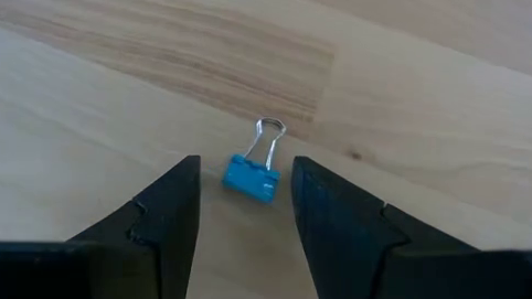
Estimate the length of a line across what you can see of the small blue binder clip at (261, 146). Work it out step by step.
True size ≈ 2.3 cm
Edges: (246, 193), (271, 118)
Size in pixels = √((271 − 246)² + (193 − 118)²) = 79 px
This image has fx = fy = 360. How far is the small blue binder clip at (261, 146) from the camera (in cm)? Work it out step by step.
Distance = focal length × true size ÷ size in pixels = 360 × 2.3 ÷ 79 = 10.5 cm
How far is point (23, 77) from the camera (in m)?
0.114
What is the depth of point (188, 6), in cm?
11.6
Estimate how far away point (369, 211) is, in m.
0.069
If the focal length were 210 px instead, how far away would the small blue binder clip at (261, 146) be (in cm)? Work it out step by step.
Distance = focal length × true size ÷ size in pixels = 210 × 2.3 ÷ 79 = 6.1 cm
